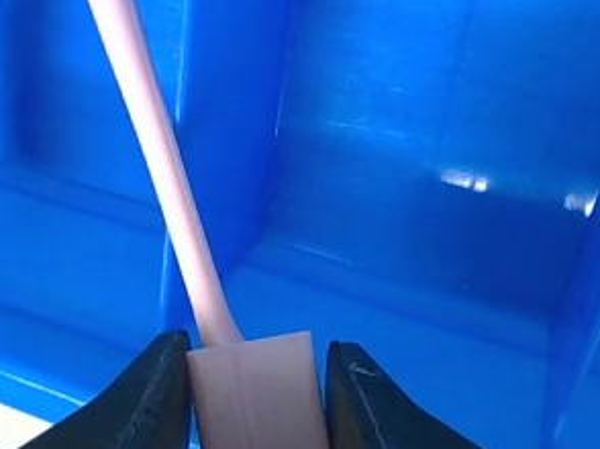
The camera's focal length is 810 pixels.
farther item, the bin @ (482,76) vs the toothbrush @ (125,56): bin
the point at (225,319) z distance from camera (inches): 6
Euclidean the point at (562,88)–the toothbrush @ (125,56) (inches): 4
